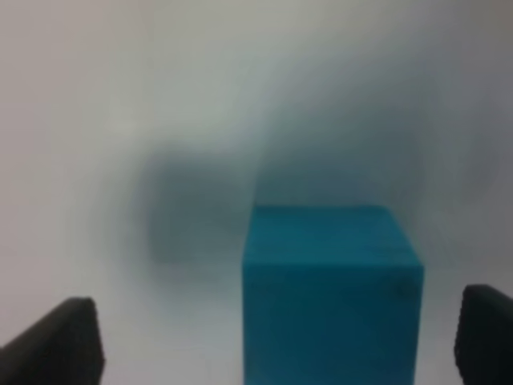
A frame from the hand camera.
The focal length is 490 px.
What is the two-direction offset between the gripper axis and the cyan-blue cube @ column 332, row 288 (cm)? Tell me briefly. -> Go 1.4 cm right and 1.3 cm up.
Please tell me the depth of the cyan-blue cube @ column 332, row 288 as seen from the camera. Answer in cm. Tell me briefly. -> Estimated at 10.8 cm.
